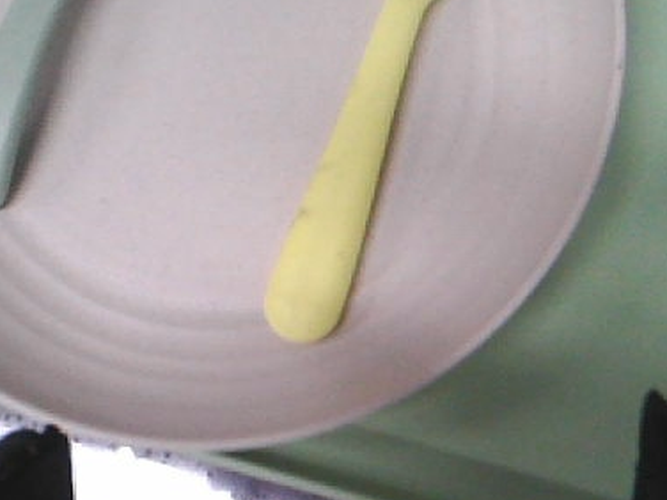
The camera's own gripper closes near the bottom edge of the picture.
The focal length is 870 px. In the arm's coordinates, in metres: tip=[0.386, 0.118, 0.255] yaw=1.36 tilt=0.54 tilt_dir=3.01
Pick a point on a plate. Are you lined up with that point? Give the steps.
Plate: pixel (98, 304)
Where the gripper would land: (374, 442)
Offset right in the picture ≈ -0.078 m
Offset up in the picture ≈ 0.041 m
Picture right, in the arm's axes = (cos(yaw), sin(yaw)) = (cos(1.36), sin(1.36)) = (0.209, 0.978)
Picture up, in the arm's axes = (-sin(yaw), cos(yaw)) = (-0.978, 0.209)
Move = offset right × picture right + offset up × picture up = -0.078 × (0.209, 0.978) + 0.041 × (-0.978, 0.209) = (-0.056, -0.068) m
Goal = tip + move = (0.386, 0.118) + (-0.056, -0.068) = (0.330, 0.050) m
Length of the move = √((-0.056)² + (-0.068)²) = 0.088 m
Lined up (within 0.02 m)? 0.088 ≥ 0.02, so no
